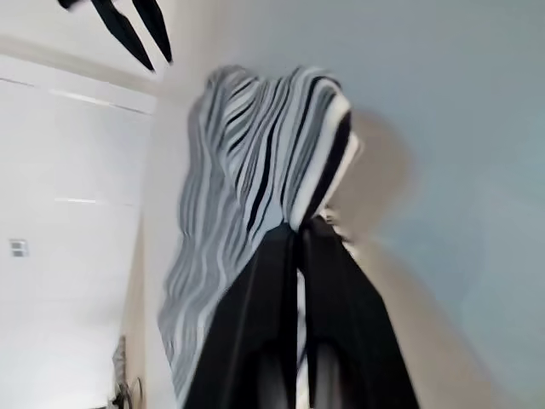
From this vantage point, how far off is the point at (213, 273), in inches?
8.5 in
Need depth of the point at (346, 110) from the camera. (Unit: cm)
7.6 cm
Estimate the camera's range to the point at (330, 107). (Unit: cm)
7.6 cm
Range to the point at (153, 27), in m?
0.234 m
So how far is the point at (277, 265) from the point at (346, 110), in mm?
49 mm
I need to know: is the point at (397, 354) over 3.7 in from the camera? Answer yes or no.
no
